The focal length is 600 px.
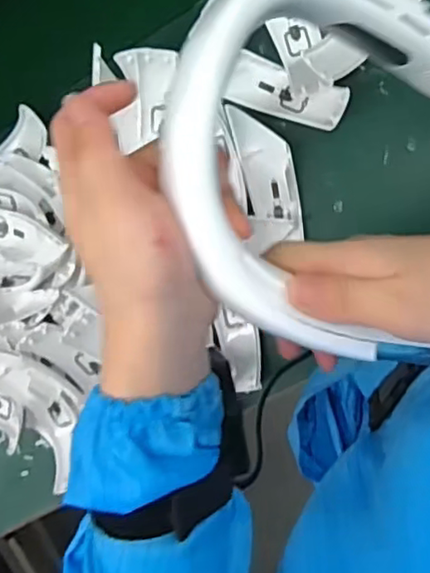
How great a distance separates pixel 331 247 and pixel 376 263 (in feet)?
0.094

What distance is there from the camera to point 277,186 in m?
0.593

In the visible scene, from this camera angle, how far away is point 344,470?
367 mm

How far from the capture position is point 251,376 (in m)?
0.613

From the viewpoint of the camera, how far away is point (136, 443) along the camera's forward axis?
27.0 centimetres

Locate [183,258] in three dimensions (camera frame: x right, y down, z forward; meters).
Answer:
(-0.012, -0.014, 0.262)

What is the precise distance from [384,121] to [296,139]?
0.089 metres

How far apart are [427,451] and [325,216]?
32.0cm

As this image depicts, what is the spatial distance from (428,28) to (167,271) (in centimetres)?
20.1

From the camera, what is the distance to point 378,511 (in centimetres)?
31.7

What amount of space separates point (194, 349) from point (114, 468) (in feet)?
0.190

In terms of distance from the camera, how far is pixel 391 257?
274 mm

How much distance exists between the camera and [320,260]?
0.953 ft

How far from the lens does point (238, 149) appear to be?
57.2 cm

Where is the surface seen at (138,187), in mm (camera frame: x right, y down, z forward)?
(-31, -43, 256)

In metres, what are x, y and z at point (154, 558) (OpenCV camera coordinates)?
(-0.023, 0.115, 0.292)

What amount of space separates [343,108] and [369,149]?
2.48 inches

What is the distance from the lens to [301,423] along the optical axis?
0.529 meters
